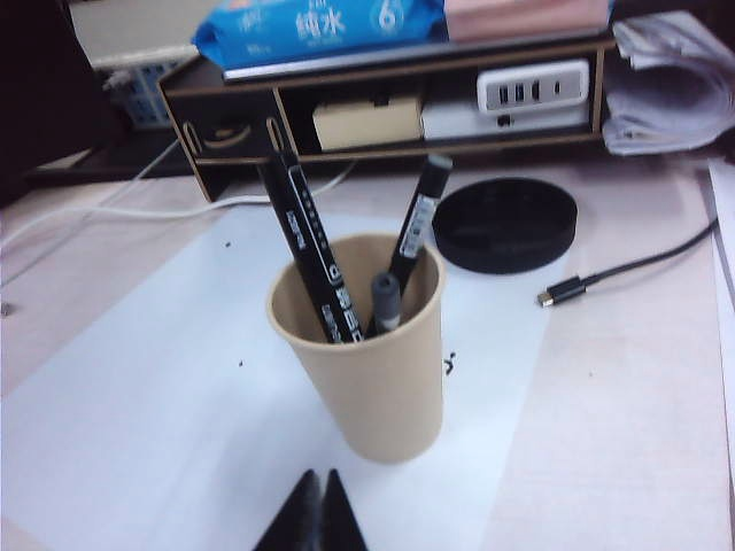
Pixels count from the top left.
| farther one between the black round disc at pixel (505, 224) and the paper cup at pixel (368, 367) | The black round disc. |
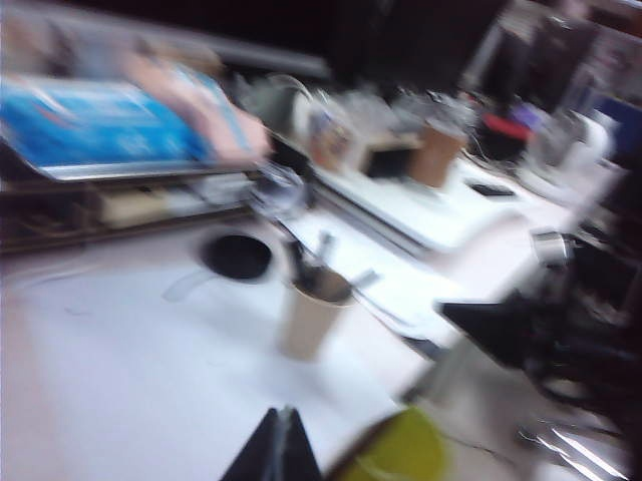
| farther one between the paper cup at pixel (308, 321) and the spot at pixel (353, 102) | The spot at pixel (353, 102). |
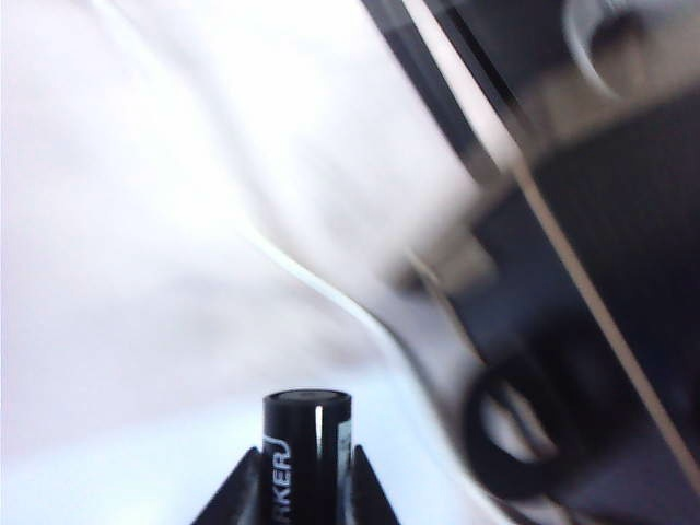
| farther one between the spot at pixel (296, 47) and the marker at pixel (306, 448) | The spot at pixel (296, 47). |
